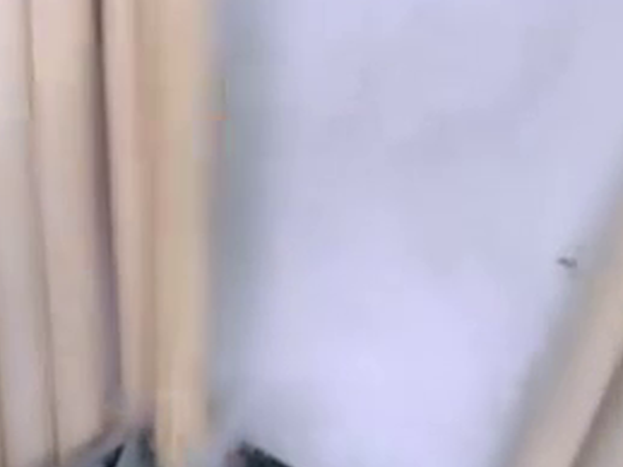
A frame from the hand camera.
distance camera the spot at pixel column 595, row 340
About 15.5 centimeters from the camera.

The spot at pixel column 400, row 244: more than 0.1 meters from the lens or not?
Yes.

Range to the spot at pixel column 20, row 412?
I'd estimate 15.3 centimeters.

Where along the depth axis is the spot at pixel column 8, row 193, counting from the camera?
It's about 14.0 centimeters away.

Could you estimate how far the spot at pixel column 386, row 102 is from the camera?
14.6 centimeters, roughly.

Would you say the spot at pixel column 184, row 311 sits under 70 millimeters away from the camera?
No.

